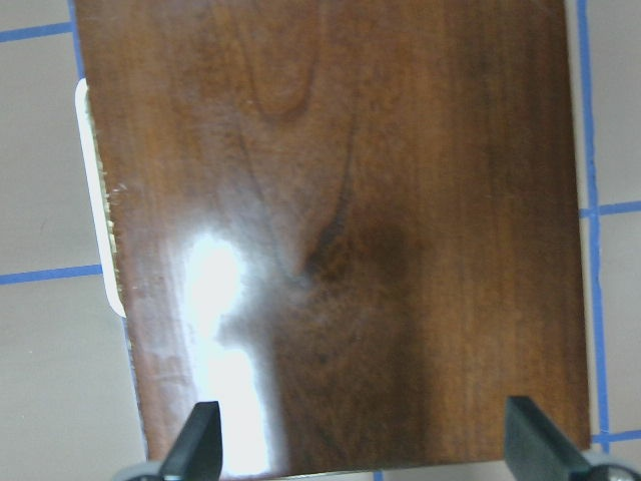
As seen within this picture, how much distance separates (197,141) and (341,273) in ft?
0.348

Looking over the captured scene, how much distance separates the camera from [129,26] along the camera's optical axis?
247mm

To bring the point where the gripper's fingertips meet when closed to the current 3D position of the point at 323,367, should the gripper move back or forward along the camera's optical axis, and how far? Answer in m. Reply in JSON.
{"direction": "forward", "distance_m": 0.105}

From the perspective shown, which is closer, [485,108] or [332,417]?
[485,108]

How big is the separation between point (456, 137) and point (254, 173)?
110 millimetres

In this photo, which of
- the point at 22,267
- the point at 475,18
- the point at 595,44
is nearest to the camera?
the point at 475,18

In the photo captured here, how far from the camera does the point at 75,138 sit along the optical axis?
0.464 meters

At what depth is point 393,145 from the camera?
0.823 feet

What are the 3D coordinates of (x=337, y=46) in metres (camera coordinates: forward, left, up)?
(0.246, -0.007, 0.104)

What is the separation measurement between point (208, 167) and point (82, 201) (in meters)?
0.283

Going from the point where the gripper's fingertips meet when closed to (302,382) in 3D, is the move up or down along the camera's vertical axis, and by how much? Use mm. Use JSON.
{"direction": "down", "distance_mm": 23}

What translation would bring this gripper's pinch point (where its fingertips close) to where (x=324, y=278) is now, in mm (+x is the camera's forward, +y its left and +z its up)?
(99, 12, 38)

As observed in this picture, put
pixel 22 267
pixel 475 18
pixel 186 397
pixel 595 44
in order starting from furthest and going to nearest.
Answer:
pixel 22 267, pixel 595 44, pixel 186 397, pixel 475 18

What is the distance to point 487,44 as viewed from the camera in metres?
0.244

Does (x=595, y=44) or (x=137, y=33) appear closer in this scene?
(x=137, y=33)

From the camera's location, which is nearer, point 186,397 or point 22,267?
point 186,397

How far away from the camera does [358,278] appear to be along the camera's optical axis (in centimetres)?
25.9

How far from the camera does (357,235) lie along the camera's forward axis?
25.6 cm

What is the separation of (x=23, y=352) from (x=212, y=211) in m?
0.373

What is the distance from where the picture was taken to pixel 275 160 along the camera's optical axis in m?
0.253

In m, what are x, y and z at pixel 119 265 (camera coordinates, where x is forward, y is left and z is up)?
(0.260, 0.114, -0.013)

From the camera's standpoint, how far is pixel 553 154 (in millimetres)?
249

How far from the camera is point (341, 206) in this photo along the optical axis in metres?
0.255

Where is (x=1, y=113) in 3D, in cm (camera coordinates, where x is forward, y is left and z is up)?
(46.4, 32.3, 12.9)

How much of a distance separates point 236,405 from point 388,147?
16.9 cm

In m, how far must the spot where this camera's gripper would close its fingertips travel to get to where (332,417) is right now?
0.117

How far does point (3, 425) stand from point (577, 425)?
55.4cm
